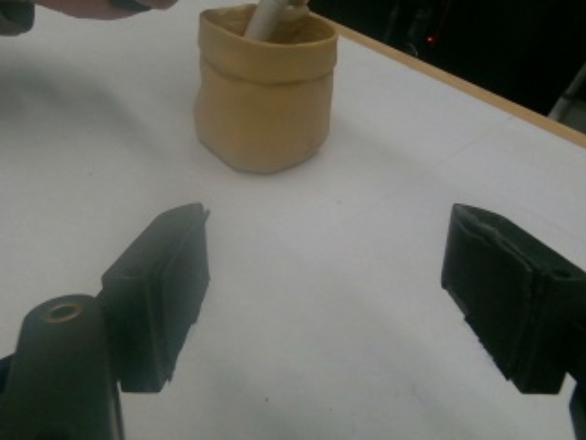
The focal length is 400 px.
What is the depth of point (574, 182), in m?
0.301
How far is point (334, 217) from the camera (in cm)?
22.3
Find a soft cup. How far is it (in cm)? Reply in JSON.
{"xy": [264, 87], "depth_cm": 20.2}
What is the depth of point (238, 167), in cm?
23.5
